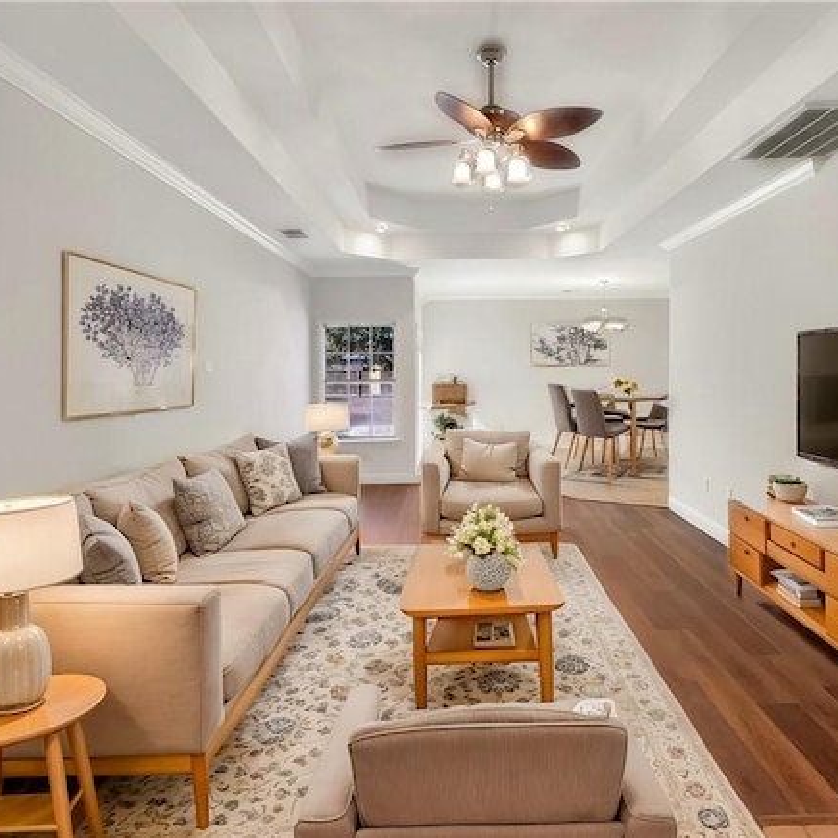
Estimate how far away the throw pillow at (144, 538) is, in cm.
274.8
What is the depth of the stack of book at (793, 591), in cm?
336.0
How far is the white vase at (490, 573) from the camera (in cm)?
288.3
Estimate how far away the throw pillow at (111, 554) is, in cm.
234.6
